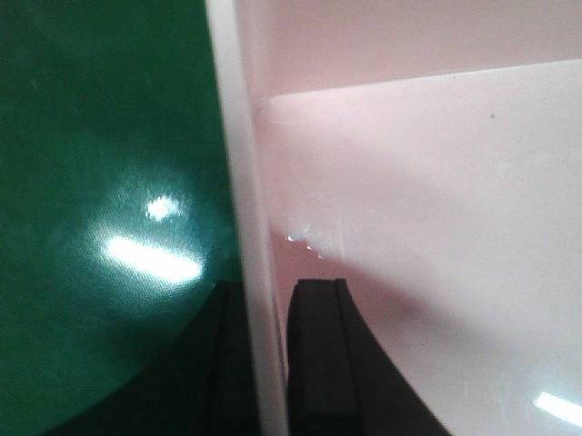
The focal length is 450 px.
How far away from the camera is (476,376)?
0.195 meters

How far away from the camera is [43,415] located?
7.59 inches

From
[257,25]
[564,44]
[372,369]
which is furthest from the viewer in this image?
[564,44]

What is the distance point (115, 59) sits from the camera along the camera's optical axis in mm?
202

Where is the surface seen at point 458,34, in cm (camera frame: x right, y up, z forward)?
(6.9, 6.4, 17.6)

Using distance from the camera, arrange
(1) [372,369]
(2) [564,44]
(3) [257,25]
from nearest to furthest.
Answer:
(1) [372,369]
(3) [257,25]
(2) [564,44]

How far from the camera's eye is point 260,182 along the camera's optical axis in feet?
0.691

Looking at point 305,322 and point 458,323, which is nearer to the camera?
point 305,322

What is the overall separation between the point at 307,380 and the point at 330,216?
12.2 cm

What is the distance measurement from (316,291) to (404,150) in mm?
119

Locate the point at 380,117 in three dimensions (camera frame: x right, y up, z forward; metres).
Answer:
(0.045, 0.036, 0.203)

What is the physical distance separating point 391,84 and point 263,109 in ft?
0.200

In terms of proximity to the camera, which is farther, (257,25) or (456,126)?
(456,126)

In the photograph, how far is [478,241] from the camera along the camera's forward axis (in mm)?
202

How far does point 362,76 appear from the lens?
19.8 cm

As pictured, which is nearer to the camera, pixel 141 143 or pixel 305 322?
pixel 305 322

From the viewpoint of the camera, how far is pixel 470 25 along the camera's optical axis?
171mm

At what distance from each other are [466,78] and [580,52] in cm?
4.9

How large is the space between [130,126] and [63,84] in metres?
0.034

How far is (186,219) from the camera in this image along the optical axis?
21.5cm

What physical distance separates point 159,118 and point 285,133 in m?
0.058

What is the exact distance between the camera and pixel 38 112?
19.8cm

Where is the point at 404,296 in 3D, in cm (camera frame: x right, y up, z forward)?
(5.3, -4.2, 19.2)
